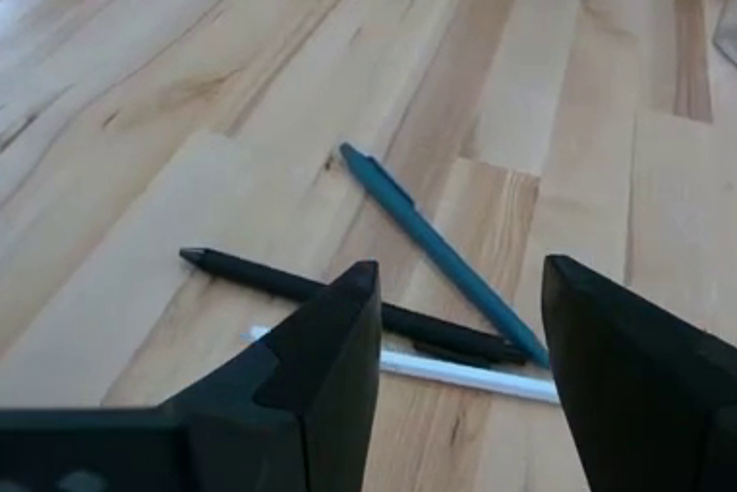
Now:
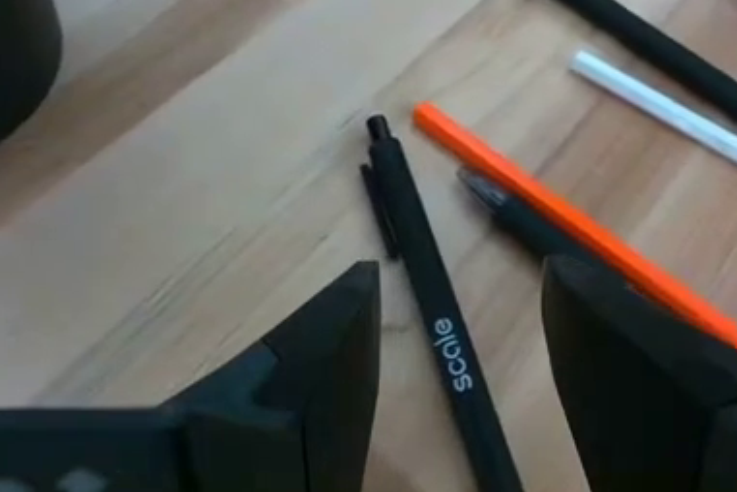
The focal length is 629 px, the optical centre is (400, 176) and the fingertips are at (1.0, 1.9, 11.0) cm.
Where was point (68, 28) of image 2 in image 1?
out of view
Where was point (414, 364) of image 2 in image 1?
out of view
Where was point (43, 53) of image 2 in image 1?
out of view
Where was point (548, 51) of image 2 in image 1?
[233, 333]
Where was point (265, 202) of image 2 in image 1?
out of view
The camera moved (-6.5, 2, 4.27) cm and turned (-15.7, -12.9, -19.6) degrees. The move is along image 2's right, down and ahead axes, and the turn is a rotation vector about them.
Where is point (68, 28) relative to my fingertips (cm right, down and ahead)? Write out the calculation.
Same point in image 1: out of view, so can't triangulate
Estimated depth: about 20.2 cm
Right of the camera = (x - centre x) * depth / focal length = (68 - 400) * 20.2 / 629 = -10.7 cm
Down from the camera = (y - centre y) * depth / focal length = (28 - 176) * 20.2 / 629 = -4.8 cm
Offset = (right, down, depth) - fingertips = (-10.7, -4.8, 20.2) - (1.0, 1.9, 11.0) = (-11.7, -6.7, 9.2) cm
If I closed now, would that point be between the fingertips? no
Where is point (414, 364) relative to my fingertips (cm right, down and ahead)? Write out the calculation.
Same point in image 1: out of view, so can't triangulate
Estimated depth: about 16.2 cm
Right of the camera = (x - centre x) * depth / focal length = (414 - 400) * 16.2 / 629 = 0.4 cm
Down from the camera = (y - centre y) * depth / focal length = (364 - 176) * 16.2 / 629 = 4.8 cm
Offset = (right, down, depth) - fingertips = (0.4, 4.8, 16.2) - (1.0, 1.9, 11.0) = (-0.6, 2.9, 5.2) cm
If I closed now, would that point be between the fingertips? no
